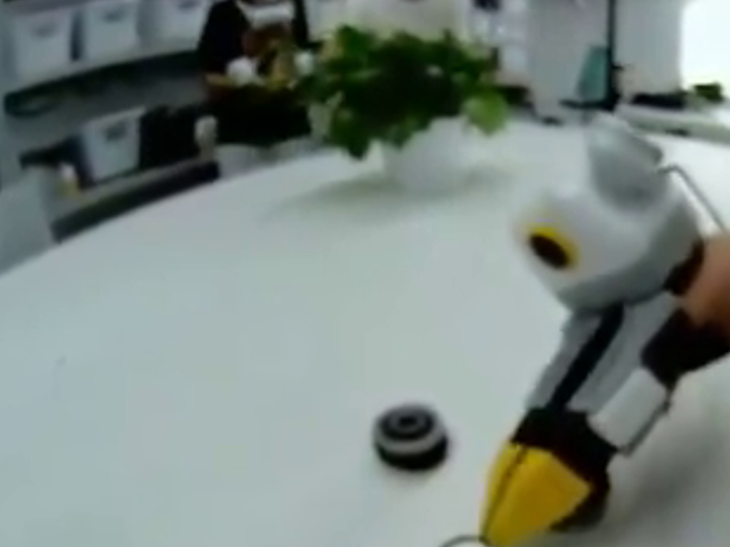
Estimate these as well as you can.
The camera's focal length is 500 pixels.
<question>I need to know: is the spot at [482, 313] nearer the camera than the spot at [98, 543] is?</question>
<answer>No.</answer>
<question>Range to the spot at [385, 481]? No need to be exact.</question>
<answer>Approximately 261 millimeters.</answer>
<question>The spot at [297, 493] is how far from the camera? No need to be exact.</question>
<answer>Approximately 262 millimeters.</answer>
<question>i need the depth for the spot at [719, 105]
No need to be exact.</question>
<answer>Approximately 3141 millimeters.</answer>
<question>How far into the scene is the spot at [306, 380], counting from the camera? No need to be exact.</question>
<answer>Approximately 367 millimeters.</answer>
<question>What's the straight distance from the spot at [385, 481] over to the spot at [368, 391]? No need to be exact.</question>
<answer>Approximately 87 millimeters.</answer>
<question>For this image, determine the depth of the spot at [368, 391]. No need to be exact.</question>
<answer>Approximately 341 millimeters.</answer>
